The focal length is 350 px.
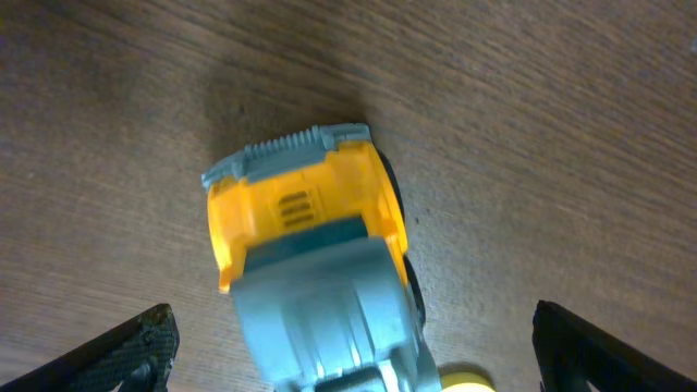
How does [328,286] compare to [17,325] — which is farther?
[17,325]

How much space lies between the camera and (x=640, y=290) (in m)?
0.184

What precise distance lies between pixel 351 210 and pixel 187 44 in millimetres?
82

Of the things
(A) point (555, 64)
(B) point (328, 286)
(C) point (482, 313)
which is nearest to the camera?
(B) point (328, 286)

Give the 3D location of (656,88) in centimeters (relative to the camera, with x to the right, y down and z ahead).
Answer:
(13.2, -4.5, 14.8)

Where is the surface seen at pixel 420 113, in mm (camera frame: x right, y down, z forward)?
(29, -32, 138)

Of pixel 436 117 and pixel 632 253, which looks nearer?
pixel 436 117

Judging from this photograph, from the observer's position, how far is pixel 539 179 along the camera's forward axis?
0.506ft

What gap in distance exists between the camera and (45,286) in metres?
0.140

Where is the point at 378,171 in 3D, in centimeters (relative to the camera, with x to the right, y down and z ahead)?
(1.0, -0.7, 10.3)

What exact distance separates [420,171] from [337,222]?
0.213 feet

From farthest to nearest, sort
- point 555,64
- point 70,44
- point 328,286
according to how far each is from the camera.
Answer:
point 555,64, point 70,44, point 328,286

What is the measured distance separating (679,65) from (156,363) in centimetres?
21.7

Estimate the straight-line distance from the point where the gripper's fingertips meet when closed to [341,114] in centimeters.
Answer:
7.6

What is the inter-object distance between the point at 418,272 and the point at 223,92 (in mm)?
111

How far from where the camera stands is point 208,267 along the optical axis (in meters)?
0.147

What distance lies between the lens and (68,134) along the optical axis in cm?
12.4

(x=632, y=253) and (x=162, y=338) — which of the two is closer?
(x=162, y=338)

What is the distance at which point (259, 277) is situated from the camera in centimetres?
8.2

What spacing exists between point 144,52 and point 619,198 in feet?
0.681

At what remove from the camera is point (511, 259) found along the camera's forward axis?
166 millimetres

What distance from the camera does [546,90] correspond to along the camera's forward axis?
0.142 metres

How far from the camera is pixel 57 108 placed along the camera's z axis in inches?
4.74

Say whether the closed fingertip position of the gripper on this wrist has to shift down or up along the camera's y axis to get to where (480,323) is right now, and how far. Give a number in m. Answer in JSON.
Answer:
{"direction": "down", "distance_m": 0.030}

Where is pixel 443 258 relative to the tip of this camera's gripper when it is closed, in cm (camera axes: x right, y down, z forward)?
(4.5, -0.6, 6.6)

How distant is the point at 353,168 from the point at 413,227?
6.5cm

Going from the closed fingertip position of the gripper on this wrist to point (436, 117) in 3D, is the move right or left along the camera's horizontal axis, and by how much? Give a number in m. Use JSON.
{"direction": "right", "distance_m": 0.036}
